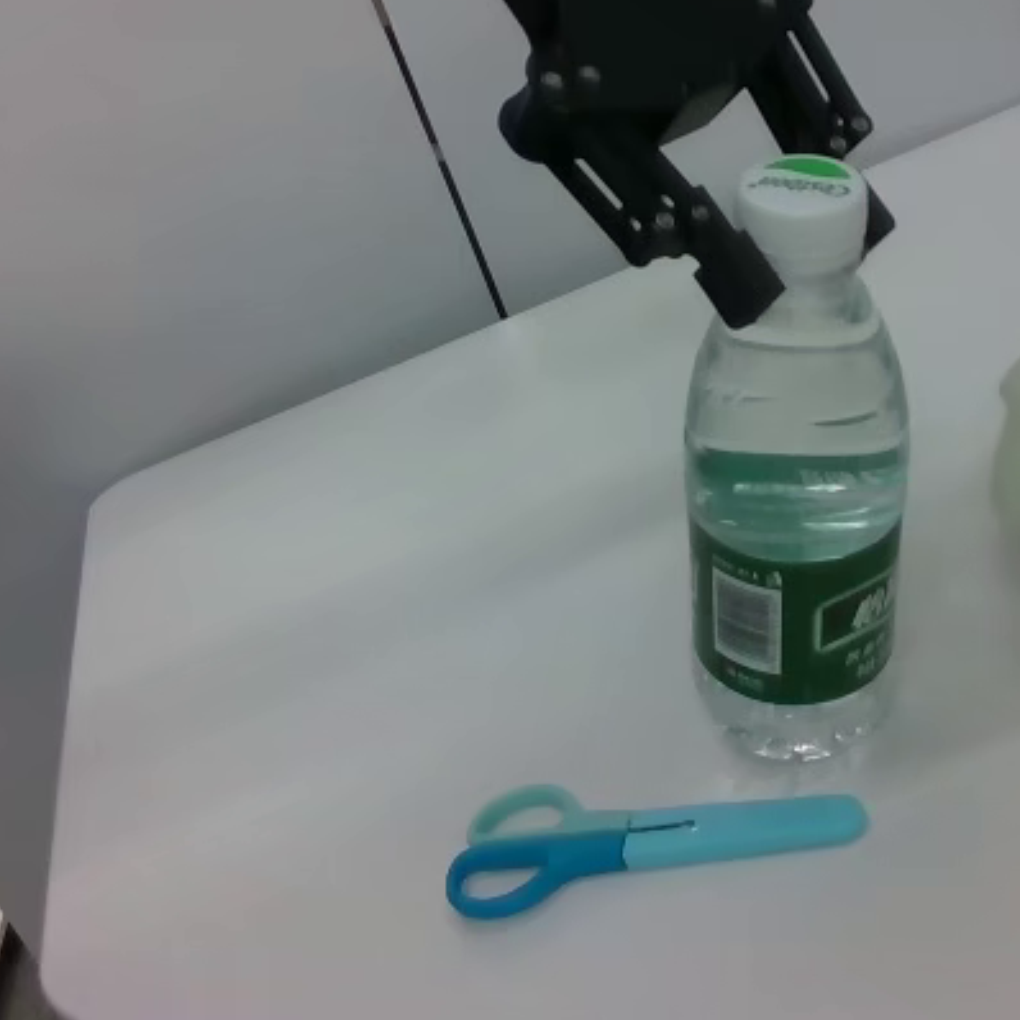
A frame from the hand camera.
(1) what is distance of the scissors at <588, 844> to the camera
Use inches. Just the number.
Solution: 17.7
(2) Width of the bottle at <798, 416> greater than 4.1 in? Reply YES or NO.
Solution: NO
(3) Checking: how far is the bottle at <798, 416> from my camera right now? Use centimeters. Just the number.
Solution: 39.3
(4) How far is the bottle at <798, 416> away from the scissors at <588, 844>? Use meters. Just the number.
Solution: 0.146
